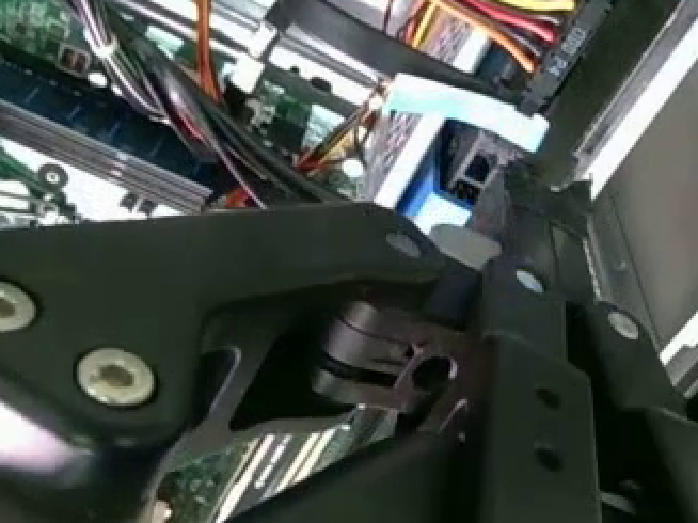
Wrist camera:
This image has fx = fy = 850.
[INFO] the black plug at (x=556, y=50) distance to camera: 16.7 centimetres
[INFO] more distant of pixel (x=658, y=287) / pixel (x=615, y=442): pixel (x=658, y=287)
[INFO] pixel (x=195, y=289) or pixel (x=472, y=16) in front: pixel (x=195, y=289)
